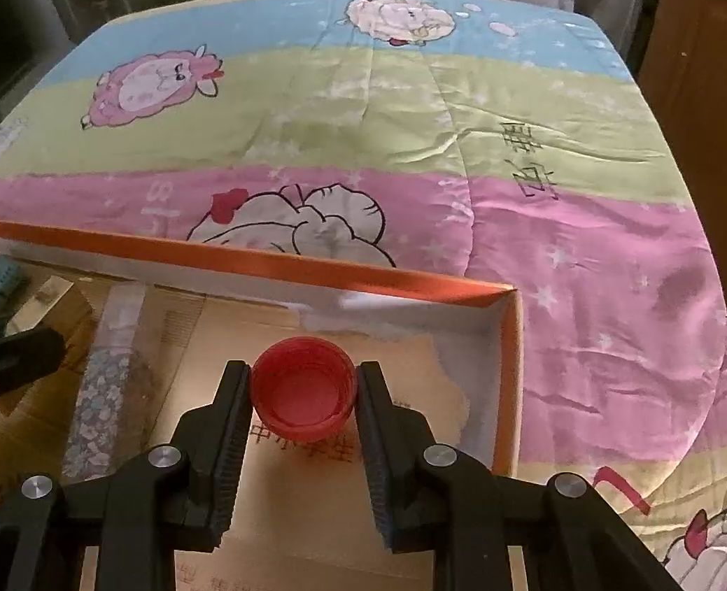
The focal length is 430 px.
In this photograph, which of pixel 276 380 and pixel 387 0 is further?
pixel 387 0

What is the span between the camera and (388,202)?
0.618 ft

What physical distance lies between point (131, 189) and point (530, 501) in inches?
8.81

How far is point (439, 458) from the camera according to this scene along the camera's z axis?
0.078 meters

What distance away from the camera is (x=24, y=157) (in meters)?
0.230

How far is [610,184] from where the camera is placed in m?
0.195

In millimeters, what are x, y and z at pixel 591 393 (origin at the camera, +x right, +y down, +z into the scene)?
(85, 37, 142)

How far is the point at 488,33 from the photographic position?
27.8 centimetres

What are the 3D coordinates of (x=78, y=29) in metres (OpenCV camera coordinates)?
(-1.263, -1.203, 1.357)

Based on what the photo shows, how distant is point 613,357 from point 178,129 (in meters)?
0.253

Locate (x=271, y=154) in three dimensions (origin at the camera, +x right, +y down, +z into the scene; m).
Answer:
(-0.046, -0.071, 0.207)

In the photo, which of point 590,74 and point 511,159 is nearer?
point 511,159

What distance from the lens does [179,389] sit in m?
0.141

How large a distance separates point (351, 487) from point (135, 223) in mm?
156

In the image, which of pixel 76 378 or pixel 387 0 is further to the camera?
pixel 387 0

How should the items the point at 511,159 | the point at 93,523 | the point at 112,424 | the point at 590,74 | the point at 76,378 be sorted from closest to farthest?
the point at 93,523, the point at 112,424, the point at 76,378, the point at 511,159, the point at 590,74

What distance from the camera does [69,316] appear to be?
14.1 cm

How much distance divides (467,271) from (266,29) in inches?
10.20

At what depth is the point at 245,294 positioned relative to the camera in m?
0.155

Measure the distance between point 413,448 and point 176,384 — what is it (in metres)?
0.097

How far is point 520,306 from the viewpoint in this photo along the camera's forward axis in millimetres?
122

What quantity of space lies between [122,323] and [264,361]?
58 millimetres

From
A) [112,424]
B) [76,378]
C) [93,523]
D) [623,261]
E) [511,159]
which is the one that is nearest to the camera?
[93,523]
